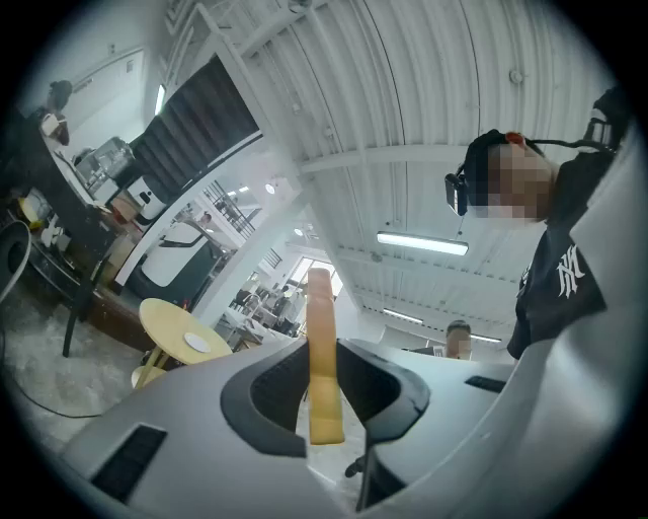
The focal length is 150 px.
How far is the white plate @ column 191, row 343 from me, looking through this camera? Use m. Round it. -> 0.52 m.
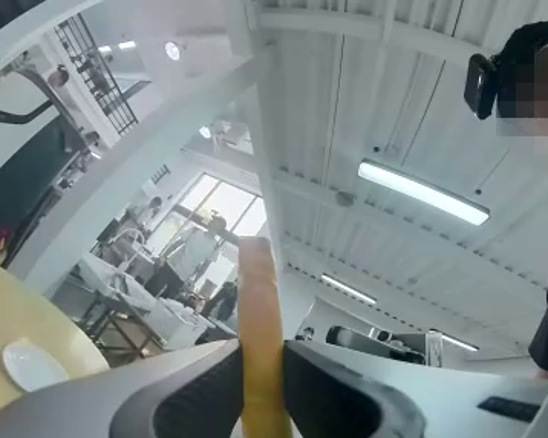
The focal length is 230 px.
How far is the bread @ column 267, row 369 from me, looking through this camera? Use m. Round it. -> 0.09 m.
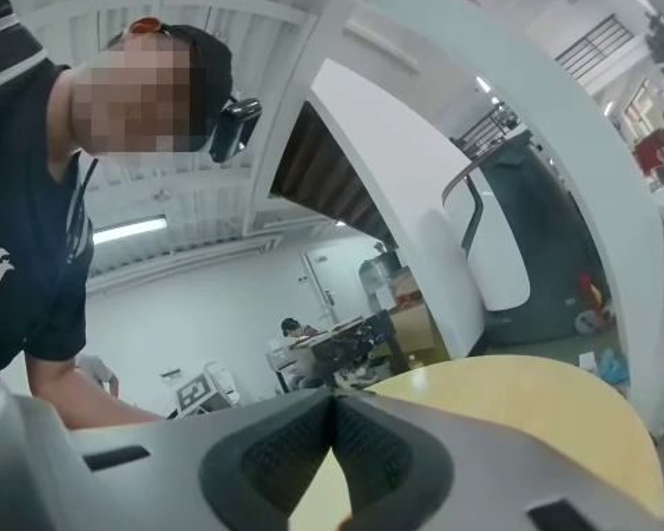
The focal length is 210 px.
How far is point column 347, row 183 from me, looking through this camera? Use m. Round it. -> 2.47 m.
